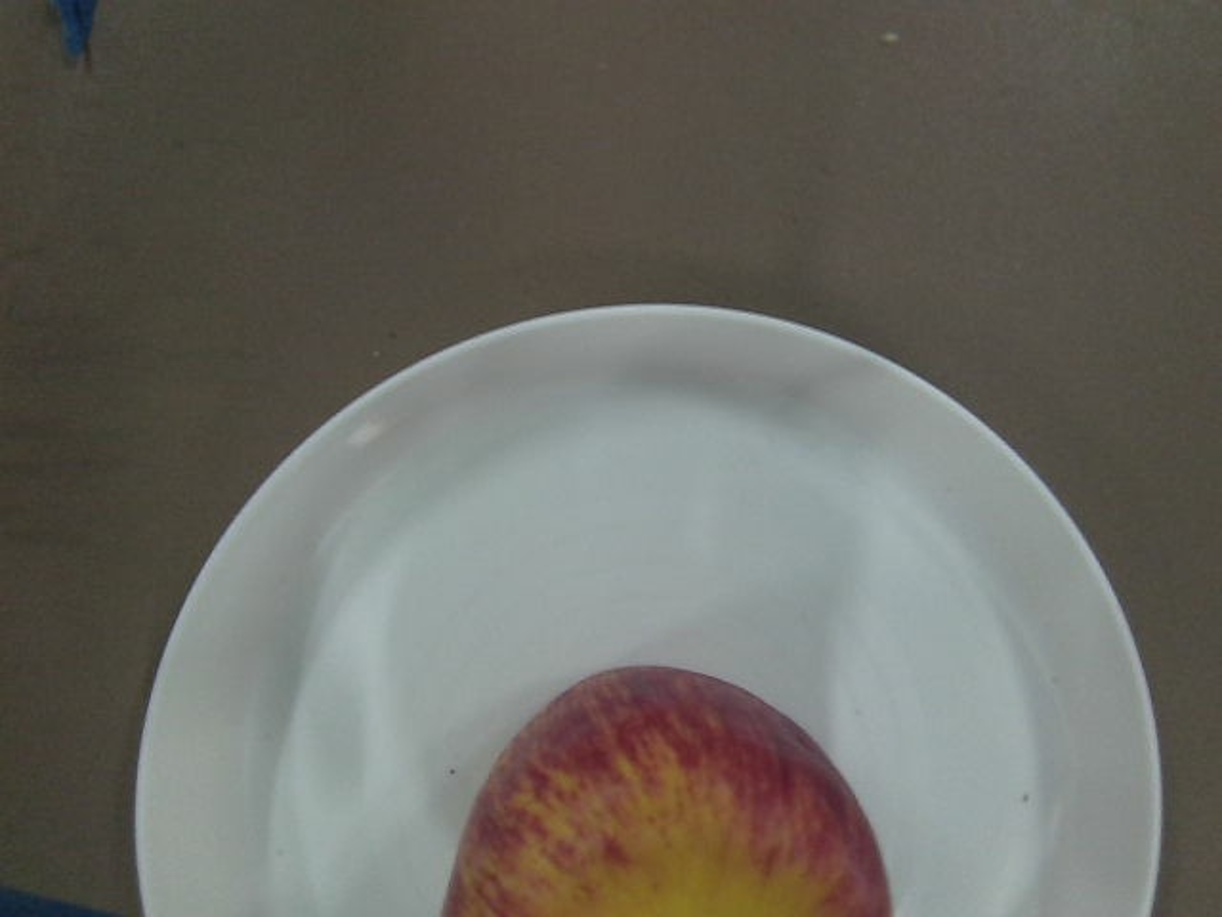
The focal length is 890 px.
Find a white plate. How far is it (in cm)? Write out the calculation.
Location: (718, 491)
Endpoints: (182, 611), (1119, 611)
Size in the image = 1119 - 182 = 937 px
True size ~ 17.1 cm
Distance from the camera = focal length * true size / size in the image = 890 * 17.1 / 937 = 16.2 cm
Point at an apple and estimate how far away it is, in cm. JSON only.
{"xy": [659, 793], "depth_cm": 12.1}
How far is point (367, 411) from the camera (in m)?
0.16
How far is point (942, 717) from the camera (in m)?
0.17
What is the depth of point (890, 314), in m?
0.18
